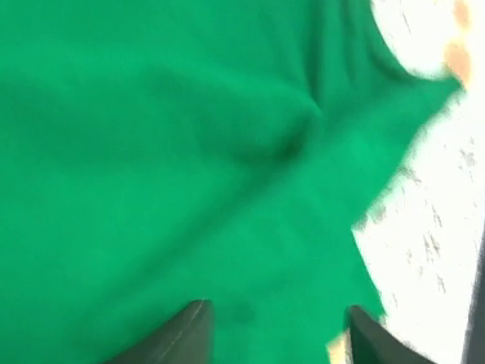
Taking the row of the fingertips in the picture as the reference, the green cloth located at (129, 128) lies above it.
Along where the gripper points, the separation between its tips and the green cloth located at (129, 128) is 82 mm.
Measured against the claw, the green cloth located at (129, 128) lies left.
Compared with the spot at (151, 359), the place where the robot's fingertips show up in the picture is higher.
